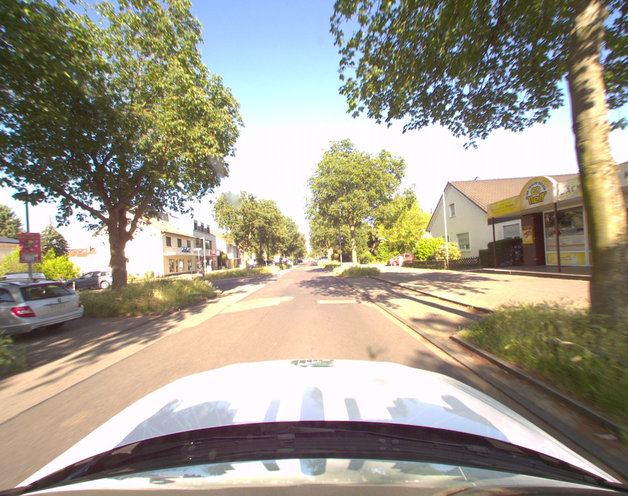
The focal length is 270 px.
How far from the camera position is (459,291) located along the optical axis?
917cm

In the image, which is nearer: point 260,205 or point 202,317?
point 202,317

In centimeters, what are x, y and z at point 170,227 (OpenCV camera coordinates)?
(-2252, -309, 4176)

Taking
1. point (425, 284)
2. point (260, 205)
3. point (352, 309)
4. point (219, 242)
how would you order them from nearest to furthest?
point (352, 309) → point (425, 284) → point (260, 205) → point (219, 242)

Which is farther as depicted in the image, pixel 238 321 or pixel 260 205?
pixel 260 205

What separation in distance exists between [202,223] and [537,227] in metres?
50.5

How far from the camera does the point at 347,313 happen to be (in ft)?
23.8

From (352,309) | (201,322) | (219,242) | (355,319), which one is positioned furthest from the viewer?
(219,242)

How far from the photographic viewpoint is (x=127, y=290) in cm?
1012

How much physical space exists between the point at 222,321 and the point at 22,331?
4.35 meters

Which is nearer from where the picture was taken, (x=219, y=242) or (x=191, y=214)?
(x=191, y=214)

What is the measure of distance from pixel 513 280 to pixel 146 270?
3576 cm

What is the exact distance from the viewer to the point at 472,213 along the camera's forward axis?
20.1 meters

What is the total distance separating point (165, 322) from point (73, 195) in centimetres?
854

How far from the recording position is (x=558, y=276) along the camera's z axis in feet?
32.8

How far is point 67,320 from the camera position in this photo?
22.2 feet

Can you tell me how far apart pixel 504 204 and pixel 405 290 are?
270 inches

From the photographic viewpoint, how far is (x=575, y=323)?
3669 millimetres

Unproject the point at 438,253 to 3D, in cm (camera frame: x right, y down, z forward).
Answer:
(945, 46, 2069)

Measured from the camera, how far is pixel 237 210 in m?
30.0

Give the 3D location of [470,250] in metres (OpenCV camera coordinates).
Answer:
(11.77, 0.19, 20.47)

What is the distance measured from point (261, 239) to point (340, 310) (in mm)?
34553

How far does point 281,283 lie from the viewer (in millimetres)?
17451
